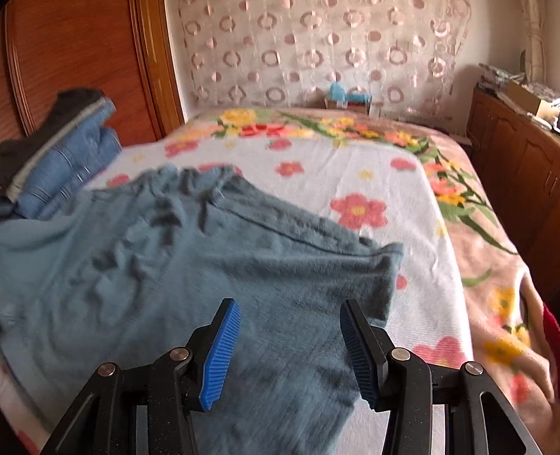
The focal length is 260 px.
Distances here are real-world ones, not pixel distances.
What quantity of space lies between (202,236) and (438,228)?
0.211 metres

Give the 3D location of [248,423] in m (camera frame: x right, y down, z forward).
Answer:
(-0.017, 0.099, 0.106)

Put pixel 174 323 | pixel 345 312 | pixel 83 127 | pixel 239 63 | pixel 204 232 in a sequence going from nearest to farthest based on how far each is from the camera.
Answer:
1. pixel 345 312
2. pixel 174 323
3. pixel 204 232
4. pixel 83 127
5. pixel 239 63

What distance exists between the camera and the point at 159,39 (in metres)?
1.495

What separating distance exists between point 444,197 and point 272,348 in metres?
0.729

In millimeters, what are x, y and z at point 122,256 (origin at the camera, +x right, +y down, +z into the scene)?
(-138, 23, 200)

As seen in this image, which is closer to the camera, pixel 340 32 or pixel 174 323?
pixel 174 323

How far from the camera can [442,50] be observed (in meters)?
1.191

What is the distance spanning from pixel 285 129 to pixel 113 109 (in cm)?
80.7

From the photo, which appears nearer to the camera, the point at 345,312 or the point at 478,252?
the point at 345,312

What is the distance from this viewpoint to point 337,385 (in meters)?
0.118

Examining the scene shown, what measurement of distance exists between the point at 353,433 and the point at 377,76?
191.1 centimetres

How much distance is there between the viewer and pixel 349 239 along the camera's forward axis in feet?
0.670

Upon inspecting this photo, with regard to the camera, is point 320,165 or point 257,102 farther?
point 257,102

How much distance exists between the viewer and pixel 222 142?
1.214 ft

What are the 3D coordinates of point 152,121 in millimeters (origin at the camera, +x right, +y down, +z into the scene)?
(-647, -544, 1152)

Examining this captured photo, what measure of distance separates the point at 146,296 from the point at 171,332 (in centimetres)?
3.9

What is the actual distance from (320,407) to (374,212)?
0.584ft

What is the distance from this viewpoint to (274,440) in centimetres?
9.9

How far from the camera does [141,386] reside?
0.204 feet

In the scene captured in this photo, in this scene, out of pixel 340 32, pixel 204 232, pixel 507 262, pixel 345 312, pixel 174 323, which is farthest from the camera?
pixel 340 32

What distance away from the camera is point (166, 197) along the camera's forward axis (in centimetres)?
25.5

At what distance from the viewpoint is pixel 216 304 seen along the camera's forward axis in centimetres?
16.3
